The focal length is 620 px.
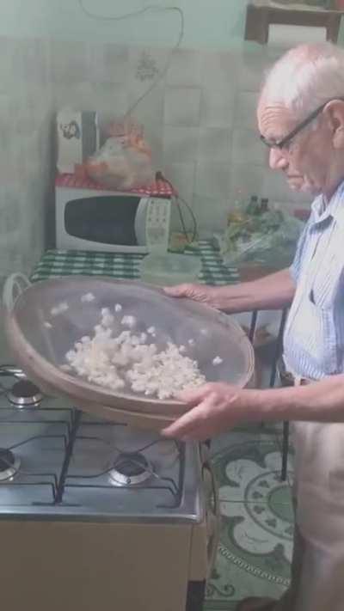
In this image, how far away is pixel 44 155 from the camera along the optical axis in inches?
82.8

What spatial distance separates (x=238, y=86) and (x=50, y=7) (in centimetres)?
70

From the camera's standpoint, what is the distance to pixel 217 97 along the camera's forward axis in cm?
226

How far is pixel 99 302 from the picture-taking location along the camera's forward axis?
4.01ft

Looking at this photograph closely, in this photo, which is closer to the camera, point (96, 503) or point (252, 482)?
point (96, 503)

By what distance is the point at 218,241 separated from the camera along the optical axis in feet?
7.63

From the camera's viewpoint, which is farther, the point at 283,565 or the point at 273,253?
the point at 273,253

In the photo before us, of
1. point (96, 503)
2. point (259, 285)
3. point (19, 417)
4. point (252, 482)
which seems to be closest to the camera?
point (96, 503)

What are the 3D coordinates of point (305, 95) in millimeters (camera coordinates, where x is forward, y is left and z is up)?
(996, -214, 336)

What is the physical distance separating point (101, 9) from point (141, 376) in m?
1.60

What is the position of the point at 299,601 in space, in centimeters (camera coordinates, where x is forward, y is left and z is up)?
(129, -27, -62)

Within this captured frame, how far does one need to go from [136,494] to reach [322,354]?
0.41 metres

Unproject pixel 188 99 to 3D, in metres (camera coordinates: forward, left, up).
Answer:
(2.26, -0.06, 0.75)

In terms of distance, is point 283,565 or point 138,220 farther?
point 138,220

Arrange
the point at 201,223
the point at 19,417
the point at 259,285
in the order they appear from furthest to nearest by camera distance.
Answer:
the point at 201,223 > the point at 259,285 > the point at 19,417

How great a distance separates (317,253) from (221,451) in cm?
123

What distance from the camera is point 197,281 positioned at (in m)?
1.99

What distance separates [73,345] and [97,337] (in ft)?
0.15

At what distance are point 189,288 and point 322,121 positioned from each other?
45 cm

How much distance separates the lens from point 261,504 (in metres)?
1.96

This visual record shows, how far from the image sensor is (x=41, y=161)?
205 centimetres

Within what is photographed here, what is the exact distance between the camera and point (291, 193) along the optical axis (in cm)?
241

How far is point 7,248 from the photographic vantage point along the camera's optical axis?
1613 millimetres
